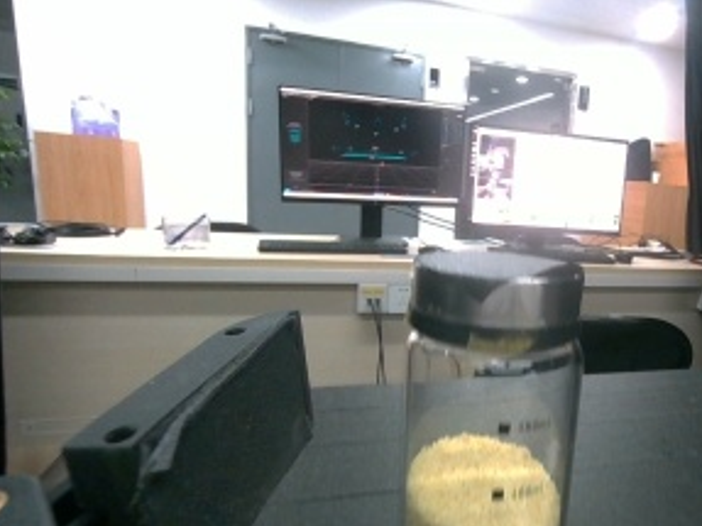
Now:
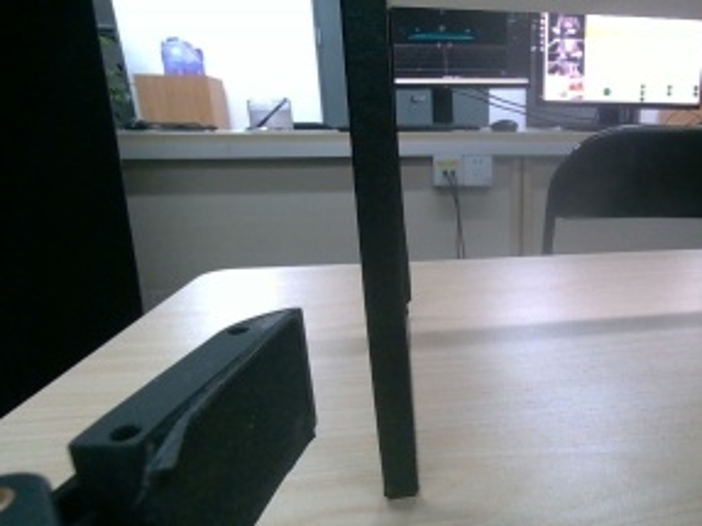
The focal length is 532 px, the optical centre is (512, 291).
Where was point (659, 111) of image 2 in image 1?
[581, 235]
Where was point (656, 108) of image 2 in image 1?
[579, 233]
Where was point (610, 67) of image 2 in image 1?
[537, 195]
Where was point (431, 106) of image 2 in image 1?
[360, 220]
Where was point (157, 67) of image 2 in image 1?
[64, 126]
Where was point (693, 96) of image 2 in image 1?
[613, 224]
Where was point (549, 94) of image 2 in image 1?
[477, 216]
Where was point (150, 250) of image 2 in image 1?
[26, 375]
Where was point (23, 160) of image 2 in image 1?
out of view
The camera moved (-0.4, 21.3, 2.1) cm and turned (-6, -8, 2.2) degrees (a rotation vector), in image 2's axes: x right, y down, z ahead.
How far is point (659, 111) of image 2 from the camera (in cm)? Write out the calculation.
In image 1: (581, 235)
Lens distortion: small
Corrected for the turn = (581, 235) rotated by (6, 8, -2.2) degrees = (657, 171)
Shift in y = 171 - 111 = 60 px
Pixels from centre = 171 - 291 = -120 px
Depth = (focal length * move down - pixels from centre * move ahead) / shift = (532 * 21.3 - (-120) * 2.1) / 60 = (11331.6 - (-252)) / 60 = 11583.6 / 60 = 193.1 cm
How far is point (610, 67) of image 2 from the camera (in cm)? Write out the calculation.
In image 1: (537, 195)
Lens distortion: small
Corrected for the turn = (537, 195) rotated by (6, 8, -2.2) degrees = (609, 132)
Shift in y = 132 - 67 = 65 px
Pixels from centre = 132 - 291 = -159 px
Depth = (focal length * move down - pixels from centre * move ahead) / shift = (532 * 21.3 - (-159) * 2.1) / 65 = (11331.6 - (-333.9)) / 65 = 11665.5 / 65 = 179.5 cm
